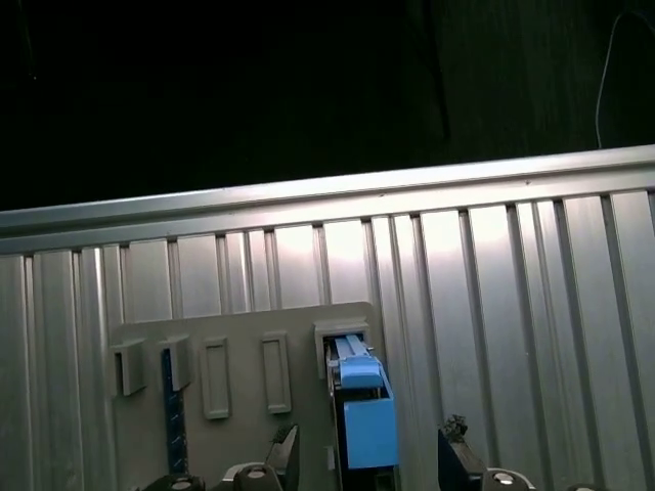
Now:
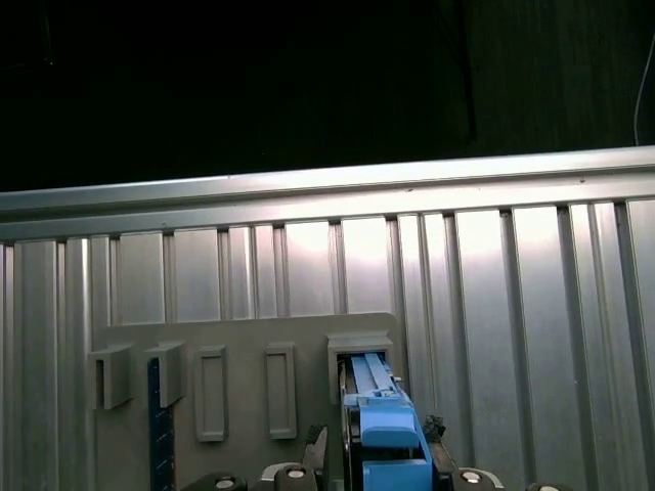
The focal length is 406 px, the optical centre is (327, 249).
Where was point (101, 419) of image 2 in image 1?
[119, 405]
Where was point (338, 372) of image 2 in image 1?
[324, 352]
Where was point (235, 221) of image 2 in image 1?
[231, 227]
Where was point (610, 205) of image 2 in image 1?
[550, 203]
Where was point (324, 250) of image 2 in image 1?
[310, 249]
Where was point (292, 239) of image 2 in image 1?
[281, 242]
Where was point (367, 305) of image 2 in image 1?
[348, 296]
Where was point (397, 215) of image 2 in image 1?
[371, 217]
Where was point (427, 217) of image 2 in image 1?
[396, 218]
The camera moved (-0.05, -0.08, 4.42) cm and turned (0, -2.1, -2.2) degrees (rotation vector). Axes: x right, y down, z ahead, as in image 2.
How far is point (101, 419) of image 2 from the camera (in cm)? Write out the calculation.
Same point in image 1: (119, 405)
Lens distortion: small
Without the rotation = (119, 405) rotated by (0, 2.1, 2.2) degrees = (132, 395)
Disparity in x = 132 - 101 = 31 px
Pixels from centre = 132 - 327 = -195 px
Depth = (focal length × move right - pixels from centre × move ahead) / disparity = (406 × (-0.05) - (-195) × 4.42) / 31 = (-20.3 - (-861.9)) / 31 = 841.6 / 31 = 27.1 cm
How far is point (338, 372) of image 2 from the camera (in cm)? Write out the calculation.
Same point in image 1: (324, 352)
Lens distortion: small
Without the rotation = (324, 352) rotated by (0, 2.1, 2.2) degrees = (335, 352)
Disparity in y = 352 - 372 = -20 px
Pixels from centre = 352 - 249 = 103 px
Depth = (focal length × move down - pixels from centre × move ahead) / disparity = (406 × (-0.08) - 103 × 4.42) / (-20) = (-32.48 - 455.26) / (-20) = -487.74 / (-20) = 24.4 cm
